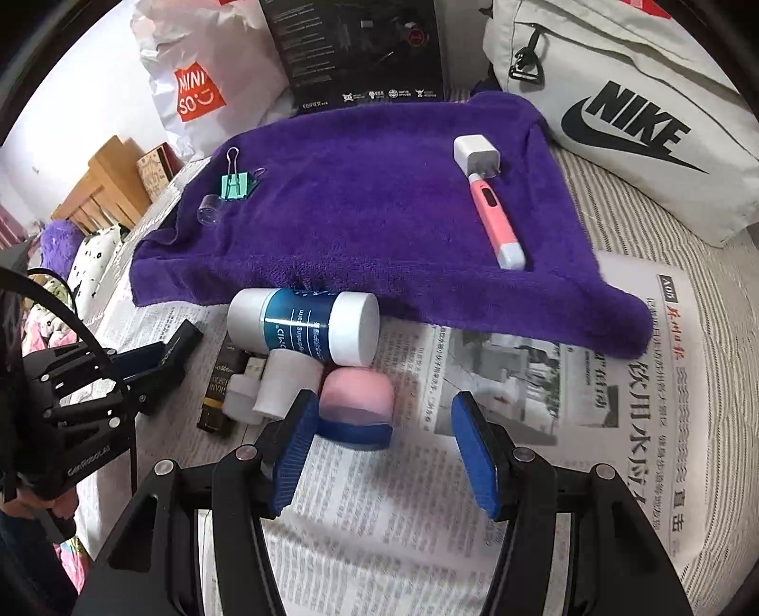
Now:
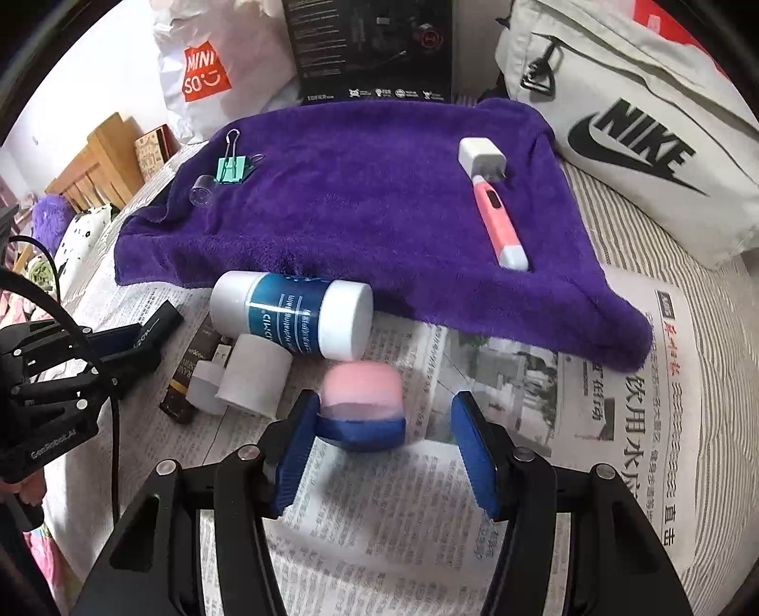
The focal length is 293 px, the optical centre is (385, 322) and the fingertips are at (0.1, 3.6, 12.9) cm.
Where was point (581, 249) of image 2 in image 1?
[576, 241]
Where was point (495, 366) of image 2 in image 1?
[498, 360]
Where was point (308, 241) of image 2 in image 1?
[313, 257]
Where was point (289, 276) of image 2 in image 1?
[298, 291]
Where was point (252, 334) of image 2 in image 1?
[279, 348]
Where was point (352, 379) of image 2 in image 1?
[352, 384]
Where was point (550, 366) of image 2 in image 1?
[552, 358]
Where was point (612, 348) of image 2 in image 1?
[612, 337]
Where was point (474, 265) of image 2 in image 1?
[471, 267]
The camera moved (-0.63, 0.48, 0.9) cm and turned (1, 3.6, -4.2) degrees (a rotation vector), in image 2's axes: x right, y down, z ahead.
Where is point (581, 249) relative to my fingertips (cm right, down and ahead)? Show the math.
In image 1: (576, 241)
Lens distortion: too large to triangulate
Depth by eye ≈ 11.7 cm
Right of the camera ≈ 9.6 cm
Down from the camera ≈ -3.6 cm
Offset = (right, down, depth) - fingertips = (9.6, -3.6, 11.7) - (0.1, 3.6, 12.9) = (9.5, -7.2, -1.2) cm
Between the fingers? no
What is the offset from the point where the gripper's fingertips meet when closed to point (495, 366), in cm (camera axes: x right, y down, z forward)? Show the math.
In image 1: (498, 360)
Lens distortion: small
With the camera's turn undone = (498, 360) rotated by (-1, -3.6, 4.2) degrees = (474, 372)
Disparity in x = 474 - 495 = -21 px
Pixels from centre = 474 - 385 = 89 px
Depth = (focal length * move right - pixels from centre * move ahead) / disparity = (293 * (-0.63) - 89 * 0.9) / (-21) = (-184.59 - 80.1) / (-21) = -264.69 / (-21) = 12.6 cm
Right of the camera ≈ 5.0 cm
Down from the camera ≈ 2.0 cm
Offset = (right, down, depth) - fingertips = (5.0, 2.0, 12.6) - (0.1, 3.6, 12.9) = (4.9, -1.6, -0.3) cm
Between the fingers? maybe
